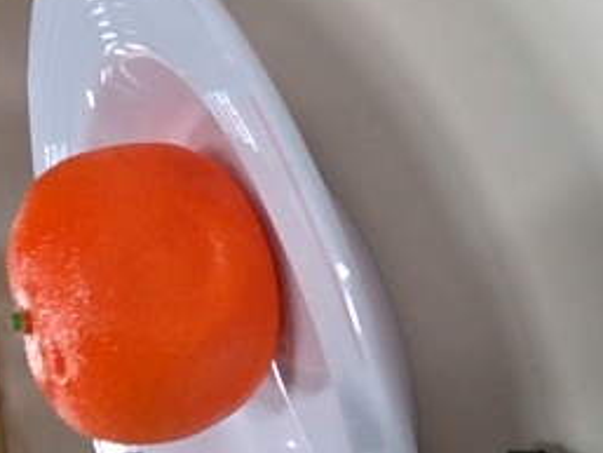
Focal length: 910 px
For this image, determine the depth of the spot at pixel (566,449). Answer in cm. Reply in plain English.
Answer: The distance between the lens and the spot at pixel (566,449) is 15.3 centimetres.
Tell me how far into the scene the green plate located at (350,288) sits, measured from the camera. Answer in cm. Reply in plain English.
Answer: I don't see any green plate in this image.
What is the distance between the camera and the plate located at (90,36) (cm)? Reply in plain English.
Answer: From where the picture was taken, the plate located at (90,36) is about 22.9 centimetres away.
